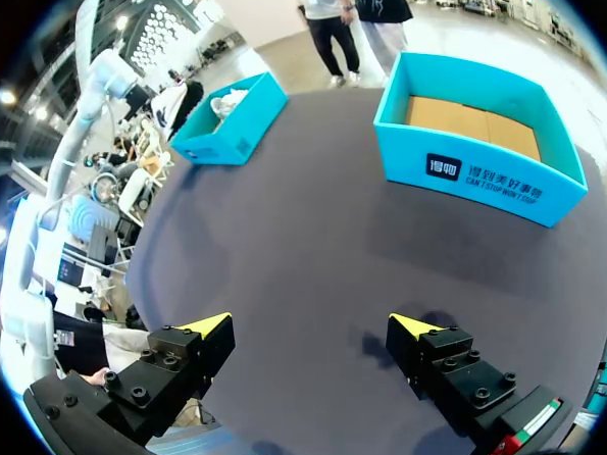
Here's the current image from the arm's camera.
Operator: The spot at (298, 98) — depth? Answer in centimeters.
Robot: 64 cm
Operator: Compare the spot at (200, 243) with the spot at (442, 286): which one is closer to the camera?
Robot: the spot at (442, 286)
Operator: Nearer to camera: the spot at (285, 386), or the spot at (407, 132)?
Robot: the spot at (407, 132)
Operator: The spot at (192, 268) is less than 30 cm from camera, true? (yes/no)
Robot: no
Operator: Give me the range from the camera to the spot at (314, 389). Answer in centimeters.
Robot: 29 cm
